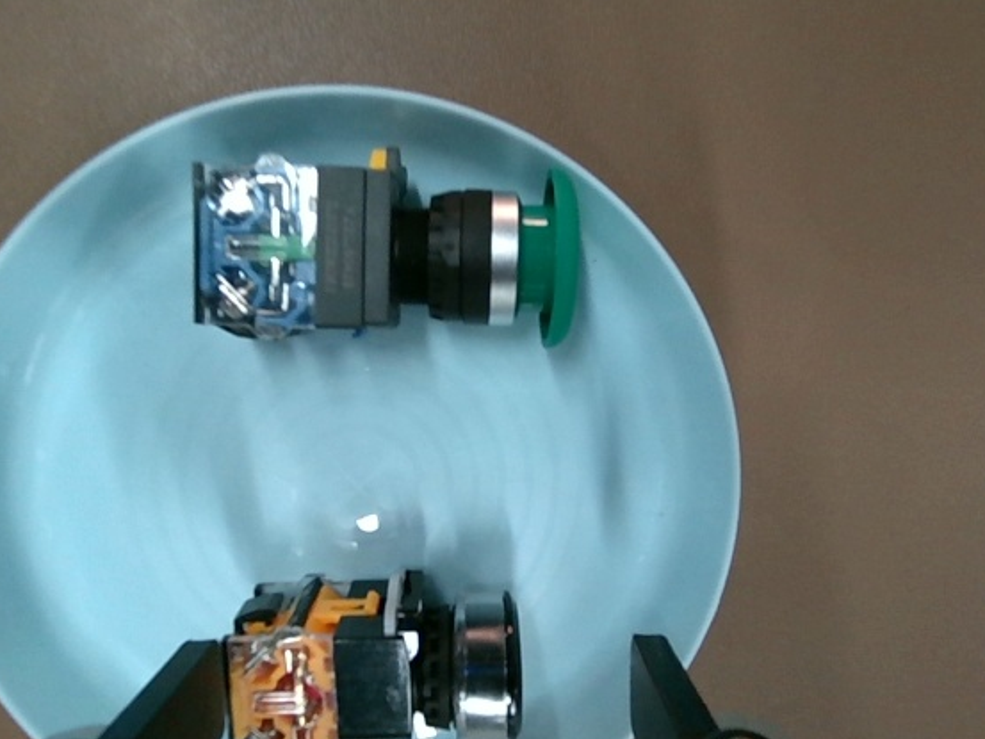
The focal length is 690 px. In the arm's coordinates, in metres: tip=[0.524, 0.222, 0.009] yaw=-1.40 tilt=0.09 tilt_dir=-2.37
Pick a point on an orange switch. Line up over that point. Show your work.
Orange switch: pixel (366, 675)
Going straight down, the gripper lands at: (430, 651)
Error right in the image ≈ -0.015 m
Error up in the image ≈ 0.002 m
Image right, in the arm's axes = (cos(yaw), sin(yaw)) = (cos(-1.40), sin(-1.40)) = (0.170, -0.985)
Image up, in the arm's axes = (-sin(yaw), cos(yaw)) = (0.985, 0.170)
Move = error right × image right + error up × image up = -0.015 × (0.170, -0.985) + 0.002 × (0.985, 0.170) = (-0.001, 0.015) m
Target = tip + move = (0.524, 0.222) + (-0.001, 0.015) = (0.523, 0.237) m
Distance to move = √((-0.001)² + 0.015²) = 0.015 m
Lined up already (within 0.02 m)? 0.015 < 0.02, so yes
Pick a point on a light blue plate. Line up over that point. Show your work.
Light blue plate: pixel (59, 471)
Going straight down, the gripper lands at: (430, 651)
Error right in the image ≈ -0.091 m
Error up in the image ≈ 0.042 m
Image right, in the arm's axes = (cos(yaw), sin(yaw)) = (cos(-1.40), sin(-1.40)) = (0.170, -0.985)
Image up, in the arm's axes = (-sin(yaw), cos(yaw)) = (0.985, 0.170)
Move = error right × image right + error up × image up = -0.091 × (0.170, -0.985) + 0.042 × (0.985, 0.170) = (0.026, 0.097) m
Target = tip + move = (0.524, 0.222) + (0.026, 0.097) = (0.550, 0.319) m
Distance to move = √(0.026² + 0.097²) = 0.100 m
Lined up already (within 0.02 m)? 0.100 ≥ 0.02, so no
